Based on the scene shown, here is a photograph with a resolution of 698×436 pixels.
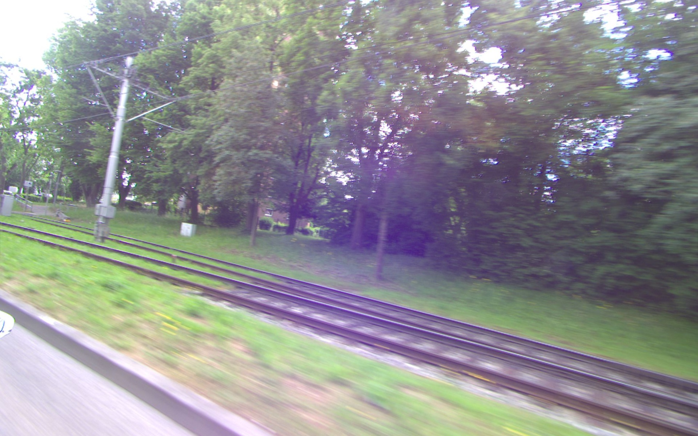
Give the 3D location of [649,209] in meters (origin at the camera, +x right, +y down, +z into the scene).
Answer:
(10.37, -0.61, 12.45)

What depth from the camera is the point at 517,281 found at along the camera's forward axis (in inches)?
593

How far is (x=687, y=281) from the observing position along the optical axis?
38.5 feet

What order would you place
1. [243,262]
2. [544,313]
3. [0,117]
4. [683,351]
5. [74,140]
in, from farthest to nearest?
[0,117] → [74,140] → [243,262] → [544,313] → [683,351]

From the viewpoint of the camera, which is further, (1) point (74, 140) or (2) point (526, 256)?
(1) point (74, 140)

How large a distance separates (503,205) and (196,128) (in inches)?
721

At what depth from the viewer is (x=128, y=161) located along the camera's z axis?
90.5ft

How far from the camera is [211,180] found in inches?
915

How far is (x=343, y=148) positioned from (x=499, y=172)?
22.2ft

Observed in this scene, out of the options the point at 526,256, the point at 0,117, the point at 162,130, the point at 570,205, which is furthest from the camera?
the point at 0,117

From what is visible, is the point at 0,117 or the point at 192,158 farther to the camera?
the point at 0,117

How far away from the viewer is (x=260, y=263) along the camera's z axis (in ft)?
51.8

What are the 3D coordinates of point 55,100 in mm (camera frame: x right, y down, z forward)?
(-26326, -10901, 32025)

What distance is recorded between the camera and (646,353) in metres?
8.77

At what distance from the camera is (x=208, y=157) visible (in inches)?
951

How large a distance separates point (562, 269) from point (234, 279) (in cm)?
1301

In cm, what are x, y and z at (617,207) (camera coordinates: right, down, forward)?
(953, -69, 1279)

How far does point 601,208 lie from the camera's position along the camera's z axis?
12818 millimetres

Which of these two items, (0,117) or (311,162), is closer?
(311,162)

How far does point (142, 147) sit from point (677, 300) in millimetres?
32552

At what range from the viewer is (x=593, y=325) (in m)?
10.4

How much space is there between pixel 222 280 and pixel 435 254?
34.7ft

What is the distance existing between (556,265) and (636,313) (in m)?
2.95
